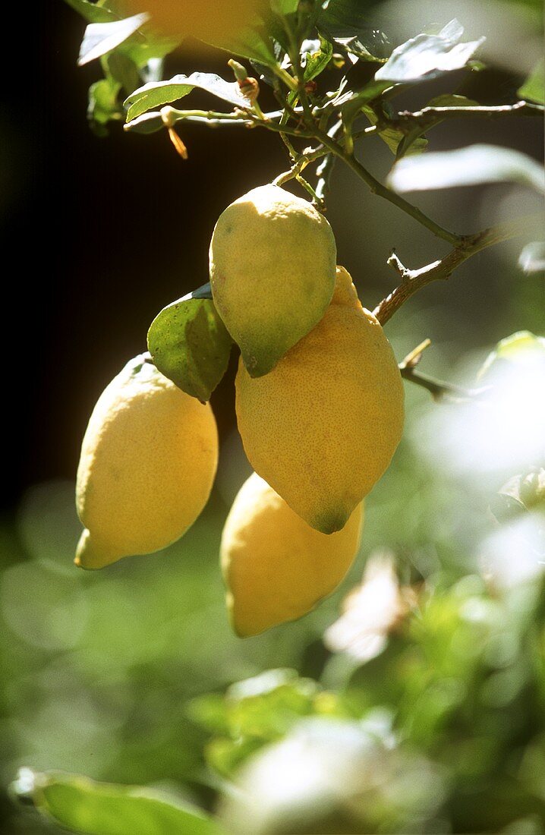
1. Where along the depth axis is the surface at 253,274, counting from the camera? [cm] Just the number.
49.2
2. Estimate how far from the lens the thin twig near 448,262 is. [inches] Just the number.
20.7
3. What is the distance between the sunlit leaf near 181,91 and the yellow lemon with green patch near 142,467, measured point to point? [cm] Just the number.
15.8
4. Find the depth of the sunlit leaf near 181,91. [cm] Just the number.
51.7
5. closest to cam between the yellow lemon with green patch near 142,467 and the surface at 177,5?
surface at 177,5
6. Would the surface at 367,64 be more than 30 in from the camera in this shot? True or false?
False
